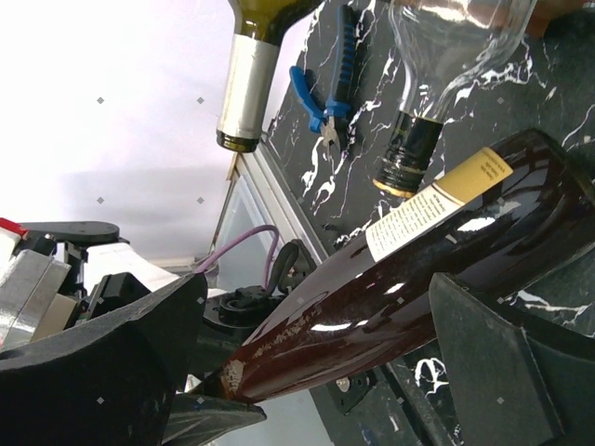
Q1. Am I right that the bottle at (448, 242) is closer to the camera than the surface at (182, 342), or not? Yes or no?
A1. no

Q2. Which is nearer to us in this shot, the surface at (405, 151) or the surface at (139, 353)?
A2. surface at (139, 353)

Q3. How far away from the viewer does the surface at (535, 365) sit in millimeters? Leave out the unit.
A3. 72

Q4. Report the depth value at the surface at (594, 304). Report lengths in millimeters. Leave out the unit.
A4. 216

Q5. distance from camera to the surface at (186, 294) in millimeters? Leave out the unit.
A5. 130

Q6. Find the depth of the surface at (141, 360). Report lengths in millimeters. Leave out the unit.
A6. 98

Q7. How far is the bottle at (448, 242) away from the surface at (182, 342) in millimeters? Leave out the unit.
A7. 132

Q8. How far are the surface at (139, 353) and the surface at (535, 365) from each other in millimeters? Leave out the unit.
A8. 86

